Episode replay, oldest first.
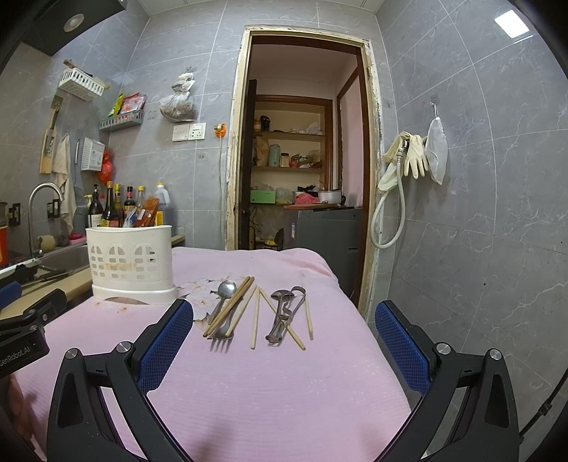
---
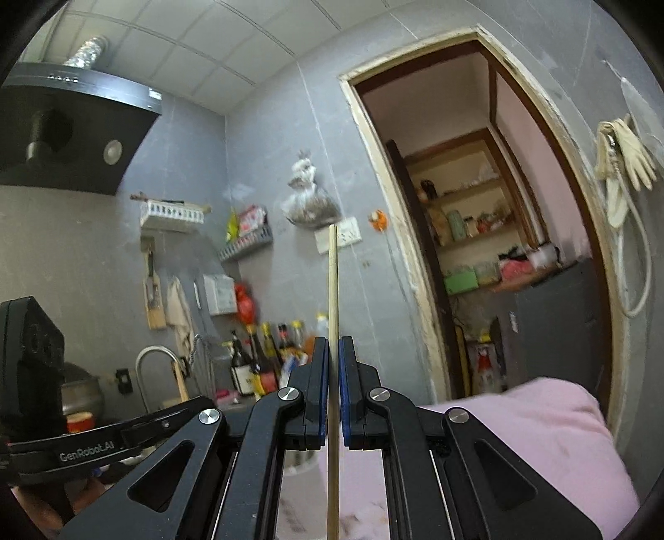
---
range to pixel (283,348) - 94.9 cm
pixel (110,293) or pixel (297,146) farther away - pixel (297,146)
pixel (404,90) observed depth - 143.0 cm
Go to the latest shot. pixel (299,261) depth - 98.5 cm
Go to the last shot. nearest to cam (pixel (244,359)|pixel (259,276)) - pixel (244,359)
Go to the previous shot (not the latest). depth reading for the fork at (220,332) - 26.4 cm
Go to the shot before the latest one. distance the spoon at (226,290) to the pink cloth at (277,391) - 24.3 cm
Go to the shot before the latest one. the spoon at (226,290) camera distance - 38.6 cm
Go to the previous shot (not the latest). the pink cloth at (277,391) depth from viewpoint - 16.9 cm
